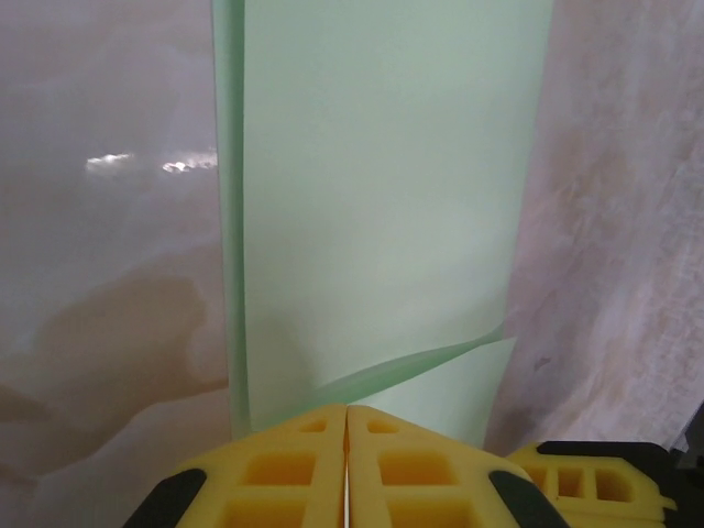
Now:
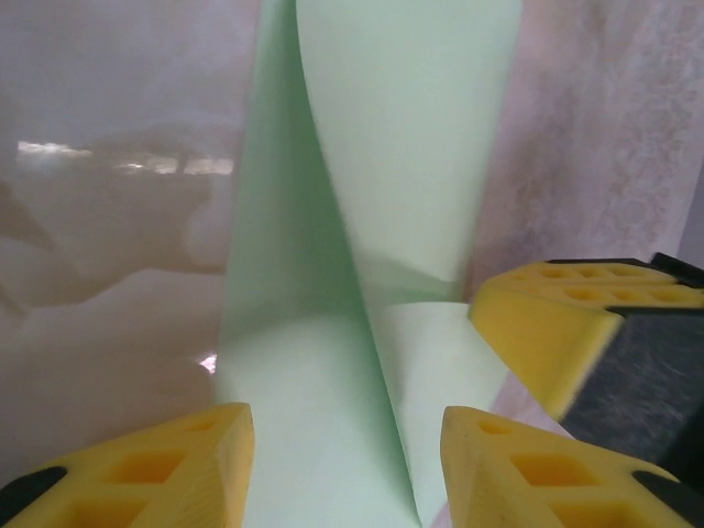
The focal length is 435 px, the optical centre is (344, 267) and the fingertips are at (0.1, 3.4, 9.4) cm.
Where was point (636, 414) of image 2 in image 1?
out of view
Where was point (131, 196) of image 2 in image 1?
[121, 342]
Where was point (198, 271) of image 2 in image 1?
[206, 389]
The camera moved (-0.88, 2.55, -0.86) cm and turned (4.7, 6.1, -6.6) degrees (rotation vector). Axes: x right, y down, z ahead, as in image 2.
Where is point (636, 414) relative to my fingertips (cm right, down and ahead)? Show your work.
In image 1: out of view, so can't triangulate
Depth ≈ 11.4 cm
Right of the camera ≈ 7.8 cm
Down from the camera ≈ 3.9 cm
Offset = (right, down, depth) - fingertips = (7.8, 3.9, 11.4) - (0.1, 3.4, 9.4) = (7.7, 0.5, 2.0) cm
Between the fingers? no
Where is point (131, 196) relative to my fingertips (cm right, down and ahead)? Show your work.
In image 1: (121, 342)
Lens distortion: small
With the camera's turn undone = (121, 342) rotated by (-4.7, -6.1, 6.6) degrees = (45, 354)
Parallax in y = 354 - 196 = 158 px
Pixels from centre = 354 - 267 = 87 px
Depth = (focal length · move down - pixels from centre · move ahead) / parallax = (435 · 2.55 - 87 · (-0.86)) / 158 = (1109.25 - (-74.82)) / 158 = 1184.07 / 158 = 7.5 cm
Right of the camera = (x - centre x) · depth / focal length = (131 - 344) · 7.5 / 435 = -3.7 cm
Down from the camera = (y - centre y) · depth / focal length = (196 - 267) · 7.5 / 435 = -1.2 cm
Offset = (right, down, depth) - fingertips = (-3.7, -1.2, 7.5) - (0.1, 3.4, 9.4) = (-3.8, -4.6, -1.9) cm
Between the fingers? no
